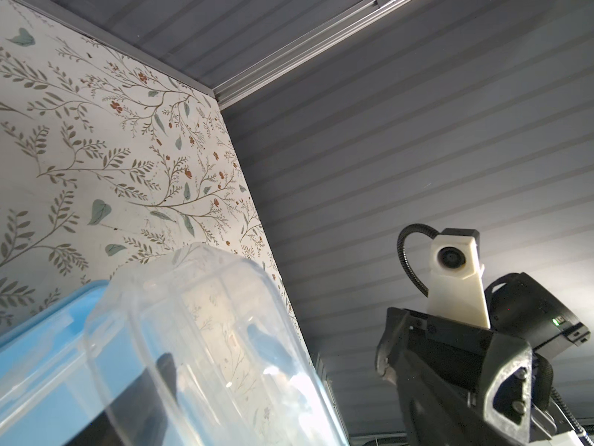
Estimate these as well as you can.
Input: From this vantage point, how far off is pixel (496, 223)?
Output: approx. 58.7 centimetres
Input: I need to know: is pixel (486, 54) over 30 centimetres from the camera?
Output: yes
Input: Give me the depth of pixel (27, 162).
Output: approx. 20.5 centimetres
